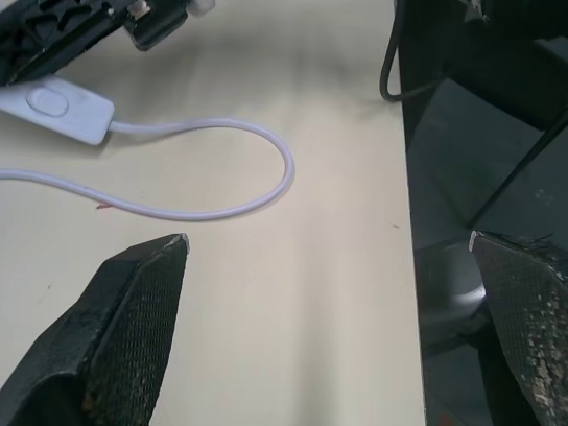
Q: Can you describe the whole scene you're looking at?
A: A pale table fills most of the view, with a looping white cord joined to a white plastic piece at the left and a black object at the upper left. Two dark, textured gripper fingers reach in from the bottom left and the right. Beyond the table's right edge it is dark, with some black cables visible.
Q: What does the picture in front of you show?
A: It shows a pale tabletop with a white cord and a white plastic piece with an oval button on it, seen between two dark gripper fingers.
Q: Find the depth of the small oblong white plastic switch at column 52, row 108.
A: 208 mm
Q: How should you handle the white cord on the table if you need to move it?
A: Grip it gently and move it slowly, without tugging on the point where it joins the white plastic piece.
